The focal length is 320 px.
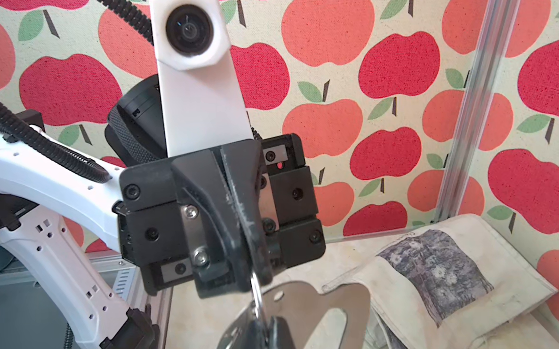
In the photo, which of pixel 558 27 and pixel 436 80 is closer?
pixel 558 27

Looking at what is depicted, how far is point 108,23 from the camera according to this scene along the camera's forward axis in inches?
21.48

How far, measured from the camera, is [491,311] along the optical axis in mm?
610

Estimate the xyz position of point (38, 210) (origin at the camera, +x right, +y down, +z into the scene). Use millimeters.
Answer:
(-287, 39, 362)

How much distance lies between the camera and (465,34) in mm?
671

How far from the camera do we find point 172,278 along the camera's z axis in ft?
0.498

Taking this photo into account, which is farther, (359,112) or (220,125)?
(359,112)

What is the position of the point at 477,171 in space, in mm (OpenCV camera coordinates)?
(474, -9, 787)

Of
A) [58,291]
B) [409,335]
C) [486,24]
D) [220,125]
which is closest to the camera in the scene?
[220,125]

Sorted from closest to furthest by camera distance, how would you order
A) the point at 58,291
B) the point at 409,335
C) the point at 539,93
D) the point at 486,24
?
the point at 58,291
the point at 409,335
the point at 539,93
the point at 486,24

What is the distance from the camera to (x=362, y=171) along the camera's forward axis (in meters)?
0.796

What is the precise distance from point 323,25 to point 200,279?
1.920ft

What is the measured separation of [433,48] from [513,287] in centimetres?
46.2

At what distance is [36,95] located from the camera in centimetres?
58.2

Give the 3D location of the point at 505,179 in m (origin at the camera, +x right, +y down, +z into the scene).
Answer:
(0.488, 0.008, 0.717)

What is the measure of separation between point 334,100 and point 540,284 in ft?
1.661

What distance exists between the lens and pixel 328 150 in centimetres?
74.9

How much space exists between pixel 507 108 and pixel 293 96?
44.7 cm

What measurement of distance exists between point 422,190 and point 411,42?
37.0 cm

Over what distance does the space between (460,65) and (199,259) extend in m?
0.762

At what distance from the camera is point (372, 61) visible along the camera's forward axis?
2.175ft

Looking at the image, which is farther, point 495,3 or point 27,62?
point 495,3

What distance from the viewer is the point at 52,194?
0.274 meters
